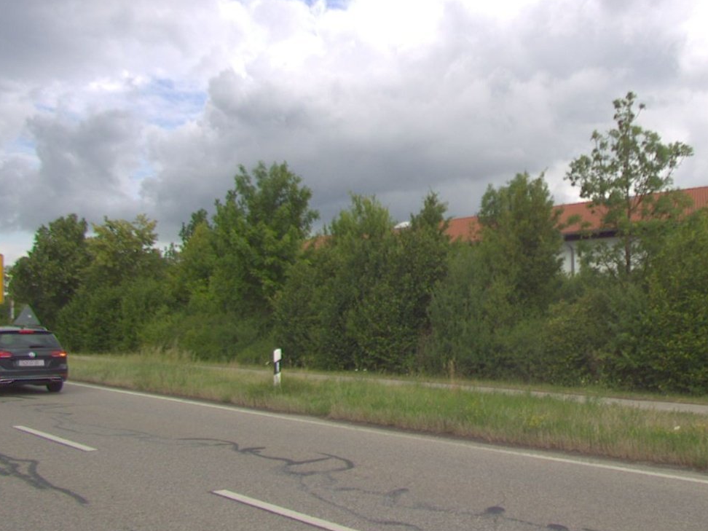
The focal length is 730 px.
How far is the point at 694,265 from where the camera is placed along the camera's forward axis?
1477 cm

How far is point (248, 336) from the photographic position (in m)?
29.6

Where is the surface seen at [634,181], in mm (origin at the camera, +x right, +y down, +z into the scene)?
(7360, -2193, 18463)

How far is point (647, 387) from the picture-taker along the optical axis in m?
15.9

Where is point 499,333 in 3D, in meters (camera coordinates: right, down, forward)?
(4.06, 1.85, 19.90)

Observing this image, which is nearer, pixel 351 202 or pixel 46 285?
pixel 351 202

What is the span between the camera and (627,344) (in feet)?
51.8

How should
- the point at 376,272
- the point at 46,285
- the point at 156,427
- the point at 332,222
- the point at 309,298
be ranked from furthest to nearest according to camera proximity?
the point at 46,285 → the point at 332,222 → the point at 309,298 → the point at 376,272 → the point at 156,427

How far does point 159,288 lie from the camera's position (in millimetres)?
45088

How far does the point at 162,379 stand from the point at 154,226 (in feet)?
83.2

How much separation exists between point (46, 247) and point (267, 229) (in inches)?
897

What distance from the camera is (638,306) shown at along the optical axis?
16043mm

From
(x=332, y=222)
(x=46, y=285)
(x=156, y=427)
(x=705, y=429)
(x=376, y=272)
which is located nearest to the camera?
(x=705, y=429)

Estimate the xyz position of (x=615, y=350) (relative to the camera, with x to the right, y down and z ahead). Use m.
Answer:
(6.09, 1.92, 16.23)

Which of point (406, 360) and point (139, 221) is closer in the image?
point (406, 360)

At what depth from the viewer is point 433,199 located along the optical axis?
27.0m

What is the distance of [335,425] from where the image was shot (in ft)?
38.3

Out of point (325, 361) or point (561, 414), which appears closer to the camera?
point (561, 414)

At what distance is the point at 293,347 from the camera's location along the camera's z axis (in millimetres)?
26342

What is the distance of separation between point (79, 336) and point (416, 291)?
25.6 metres

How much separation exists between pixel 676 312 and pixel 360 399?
7.33 m

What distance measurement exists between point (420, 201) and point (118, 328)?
708 inches

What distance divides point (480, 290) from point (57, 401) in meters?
11.1
